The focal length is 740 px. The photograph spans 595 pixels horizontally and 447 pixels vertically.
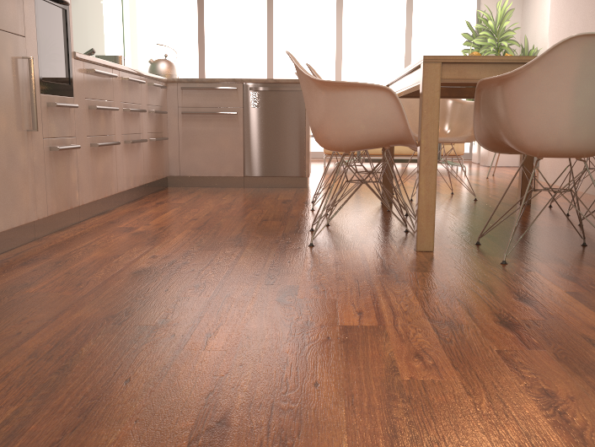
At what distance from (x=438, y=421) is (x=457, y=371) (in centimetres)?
30

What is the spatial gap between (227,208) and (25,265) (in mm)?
2044

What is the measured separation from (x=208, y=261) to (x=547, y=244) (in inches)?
62.0

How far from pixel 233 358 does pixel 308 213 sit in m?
2.86

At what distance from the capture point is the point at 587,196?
578 cm

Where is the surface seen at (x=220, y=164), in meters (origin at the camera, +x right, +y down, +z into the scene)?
(-0.65, -0.49, 6.34)

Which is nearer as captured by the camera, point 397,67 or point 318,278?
point 318,278

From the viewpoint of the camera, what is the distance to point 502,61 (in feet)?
10.1

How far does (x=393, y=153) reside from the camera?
5124 millimetres

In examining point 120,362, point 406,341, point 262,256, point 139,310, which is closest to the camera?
point 120,362

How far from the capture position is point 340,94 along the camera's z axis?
127 inches

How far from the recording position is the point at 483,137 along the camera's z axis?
3279 mm

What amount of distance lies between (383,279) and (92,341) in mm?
1122

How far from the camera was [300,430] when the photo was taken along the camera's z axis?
1.30 metres

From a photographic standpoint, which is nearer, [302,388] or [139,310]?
[302,388]

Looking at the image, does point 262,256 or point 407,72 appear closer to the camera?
point 262,256

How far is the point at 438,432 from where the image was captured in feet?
4.26

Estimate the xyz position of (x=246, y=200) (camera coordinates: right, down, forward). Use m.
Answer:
(-0.36, -0.16, 5.31)

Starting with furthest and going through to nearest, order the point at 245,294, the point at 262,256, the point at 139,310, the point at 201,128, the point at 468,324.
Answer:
the point at 201,128
the point at 262,256
the point at 245,294
the point at 139,310
the point at 468,324

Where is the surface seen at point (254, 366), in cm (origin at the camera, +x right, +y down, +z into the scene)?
(-10, 32, 165)

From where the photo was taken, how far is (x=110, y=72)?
177 inches

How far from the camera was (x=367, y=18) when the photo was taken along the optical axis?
438 inches

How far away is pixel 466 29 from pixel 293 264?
9082mm
